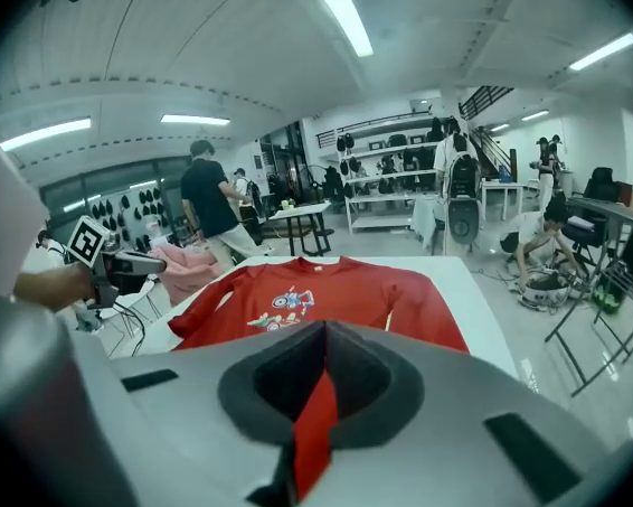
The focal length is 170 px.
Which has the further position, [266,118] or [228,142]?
[228,142]

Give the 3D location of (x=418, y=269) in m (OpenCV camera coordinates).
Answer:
(0.273, 0.046, 0.410)

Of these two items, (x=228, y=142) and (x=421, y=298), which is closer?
(x=421, y=298)

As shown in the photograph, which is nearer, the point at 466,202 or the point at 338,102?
the point at 466,202

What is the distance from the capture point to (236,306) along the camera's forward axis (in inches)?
15.76

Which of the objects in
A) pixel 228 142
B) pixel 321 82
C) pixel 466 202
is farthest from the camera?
pixel 228 142

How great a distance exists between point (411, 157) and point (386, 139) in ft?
1.92

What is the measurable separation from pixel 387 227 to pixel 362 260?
2.88 meters

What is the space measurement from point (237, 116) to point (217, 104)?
2.593 ft

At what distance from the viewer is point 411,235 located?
2528 millimetres

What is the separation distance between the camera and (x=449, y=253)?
59.63 inches

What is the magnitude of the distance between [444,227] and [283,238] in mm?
3096

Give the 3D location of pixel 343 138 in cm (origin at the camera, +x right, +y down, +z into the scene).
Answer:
(44.7, -192.3, 243.0)

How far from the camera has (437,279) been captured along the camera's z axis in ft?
1.15

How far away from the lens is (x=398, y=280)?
0.35 metres

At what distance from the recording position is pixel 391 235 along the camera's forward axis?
2683 mm

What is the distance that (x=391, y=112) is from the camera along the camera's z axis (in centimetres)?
601.1

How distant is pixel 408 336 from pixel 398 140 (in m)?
3.07

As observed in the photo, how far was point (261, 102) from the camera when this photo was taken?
95.47 inches

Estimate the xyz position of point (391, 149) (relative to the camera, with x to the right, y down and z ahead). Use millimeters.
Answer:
(1200, -1649, 2249)

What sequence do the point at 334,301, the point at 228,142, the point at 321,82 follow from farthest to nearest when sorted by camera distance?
the point at 228,142 → the point at 321,82 → the point at 334,301

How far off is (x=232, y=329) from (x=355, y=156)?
9.627 ft

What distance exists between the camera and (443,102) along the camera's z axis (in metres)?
1.83
